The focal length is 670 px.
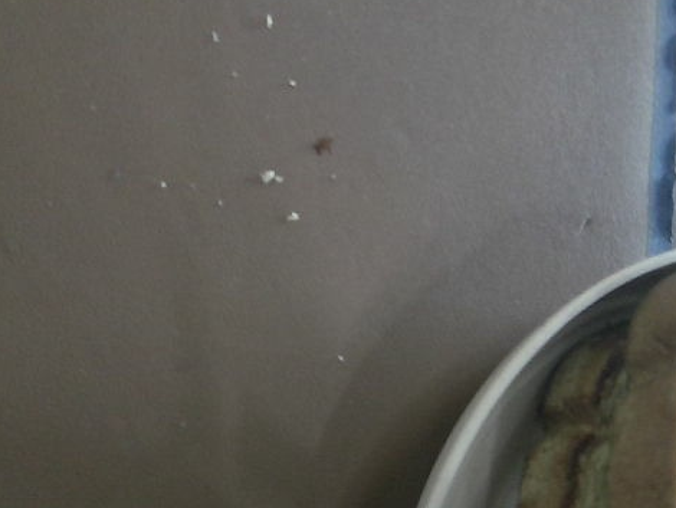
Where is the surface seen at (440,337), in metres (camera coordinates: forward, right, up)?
(0.174, 0.027, -0.022)

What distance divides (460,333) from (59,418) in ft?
0.326

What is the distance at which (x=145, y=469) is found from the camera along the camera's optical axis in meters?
0.146

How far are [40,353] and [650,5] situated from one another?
19.9cm

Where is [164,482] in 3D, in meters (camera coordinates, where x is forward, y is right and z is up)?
(0.147, -0.039, -0.051)

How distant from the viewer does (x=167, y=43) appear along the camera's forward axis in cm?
15.5

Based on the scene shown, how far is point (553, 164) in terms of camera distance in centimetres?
19.1

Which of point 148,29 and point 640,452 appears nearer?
point 640,452

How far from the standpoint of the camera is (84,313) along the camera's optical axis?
144mm

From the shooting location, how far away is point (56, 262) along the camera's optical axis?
0.143 meters

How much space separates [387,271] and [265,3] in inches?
2.82

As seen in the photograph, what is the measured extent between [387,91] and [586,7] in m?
0.072

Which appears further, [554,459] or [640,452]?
[554,459]

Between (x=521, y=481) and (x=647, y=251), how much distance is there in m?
0.083

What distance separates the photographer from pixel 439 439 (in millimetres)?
172

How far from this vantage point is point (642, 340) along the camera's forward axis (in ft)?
0.483

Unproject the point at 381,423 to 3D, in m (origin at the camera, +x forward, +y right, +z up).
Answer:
(0.166, 0.011, -0.043)

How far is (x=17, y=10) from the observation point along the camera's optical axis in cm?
14.4

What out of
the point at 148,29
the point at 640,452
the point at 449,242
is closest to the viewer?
the point at 640,452

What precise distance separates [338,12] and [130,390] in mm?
105

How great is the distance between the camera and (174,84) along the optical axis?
0.155 metres

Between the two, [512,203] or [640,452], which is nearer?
[640,452]

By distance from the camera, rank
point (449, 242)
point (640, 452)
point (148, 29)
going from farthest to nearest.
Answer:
point (449, 242) → point (148, 29) → point (640, 452)
